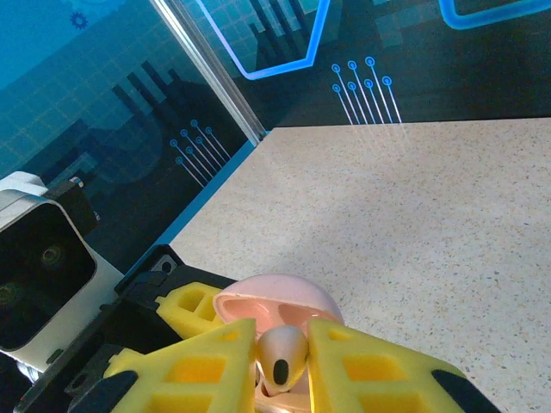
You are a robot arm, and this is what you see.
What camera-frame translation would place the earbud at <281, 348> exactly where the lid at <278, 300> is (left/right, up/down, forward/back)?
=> Left by 0.1 centimetres, up by 0.5 centimetres, forward by 2.5 centimetres.
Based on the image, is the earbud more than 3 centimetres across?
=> Nope.
